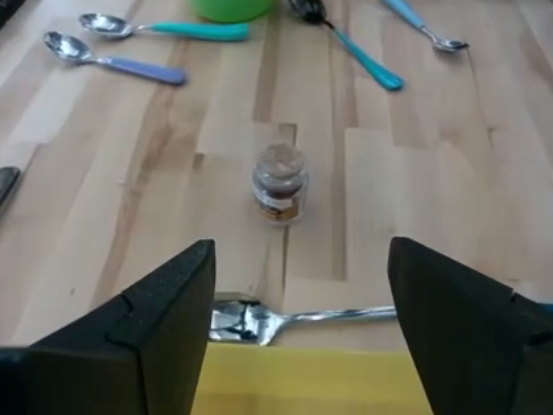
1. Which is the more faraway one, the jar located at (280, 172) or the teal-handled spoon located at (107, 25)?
teal-handled spoon
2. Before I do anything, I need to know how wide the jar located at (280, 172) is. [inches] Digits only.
1.5
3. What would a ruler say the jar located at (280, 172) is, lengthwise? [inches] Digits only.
2.4
